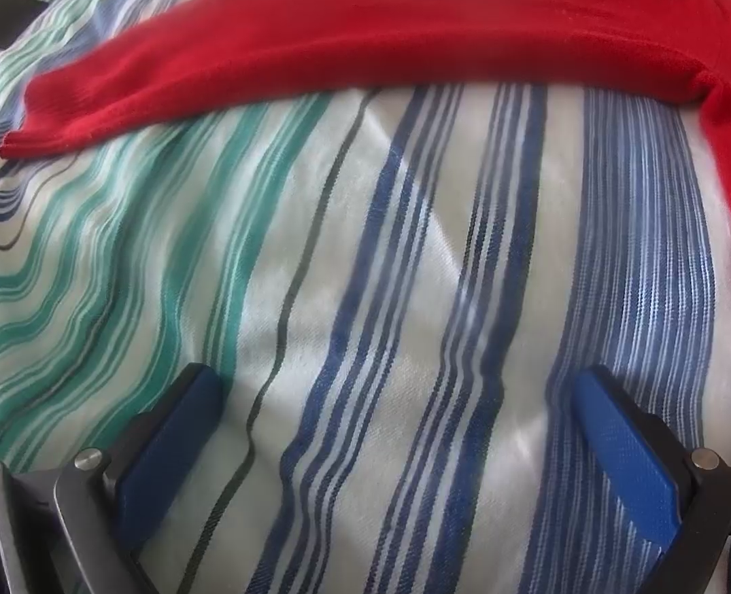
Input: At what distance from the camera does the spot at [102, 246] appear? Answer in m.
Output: 0.110 meters
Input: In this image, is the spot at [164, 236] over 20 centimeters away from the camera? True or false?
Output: False
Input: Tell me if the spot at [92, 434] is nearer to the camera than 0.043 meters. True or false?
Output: False
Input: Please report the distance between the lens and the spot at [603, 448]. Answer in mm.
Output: 74 millimeters
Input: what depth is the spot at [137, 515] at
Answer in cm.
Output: 6.1 centimeters
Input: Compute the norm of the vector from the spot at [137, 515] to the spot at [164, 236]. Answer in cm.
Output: 7.6 centimeters
